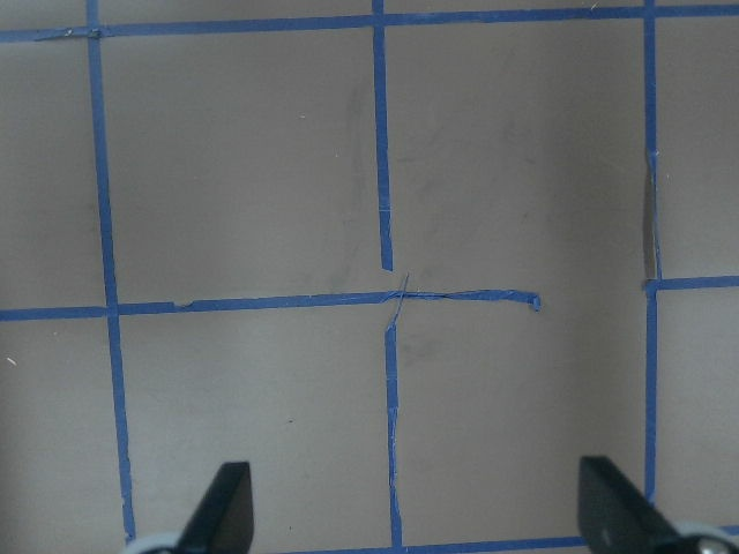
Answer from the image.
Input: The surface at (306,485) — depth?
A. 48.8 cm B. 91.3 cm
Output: A
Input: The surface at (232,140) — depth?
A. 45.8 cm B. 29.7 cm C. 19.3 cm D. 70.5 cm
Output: A
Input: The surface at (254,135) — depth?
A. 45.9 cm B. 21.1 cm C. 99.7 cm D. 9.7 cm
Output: A
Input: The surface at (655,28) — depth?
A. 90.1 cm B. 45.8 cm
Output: B
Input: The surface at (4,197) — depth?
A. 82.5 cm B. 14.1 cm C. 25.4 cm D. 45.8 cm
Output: D
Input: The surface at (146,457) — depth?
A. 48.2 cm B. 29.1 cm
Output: A
